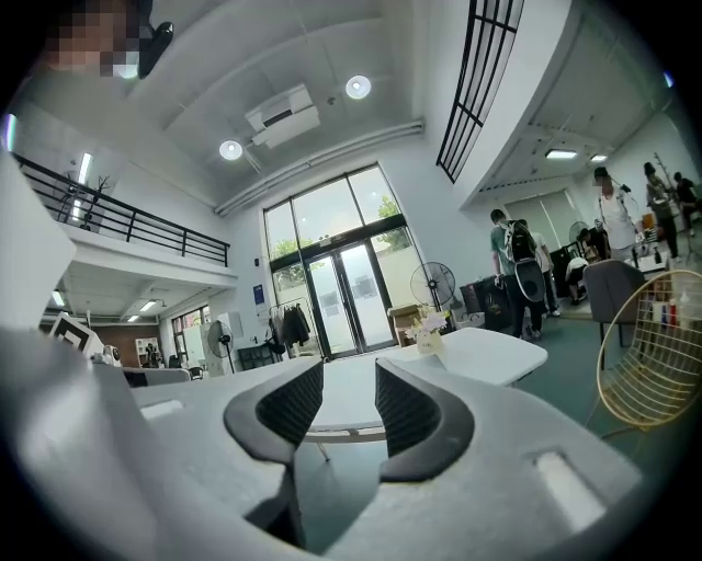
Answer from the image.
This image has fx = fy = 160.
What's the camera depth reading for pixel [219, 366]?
3.29 m
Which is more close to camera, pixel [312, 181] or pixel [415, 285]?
pixel [415, 285]
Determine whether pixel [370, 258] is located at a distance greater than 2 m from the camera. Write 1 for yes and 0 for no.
1
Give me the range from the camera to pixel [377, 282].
3.51 m
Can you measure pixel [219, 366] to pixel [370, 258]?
4.59 m
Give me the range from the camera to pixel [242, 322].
3.80 m
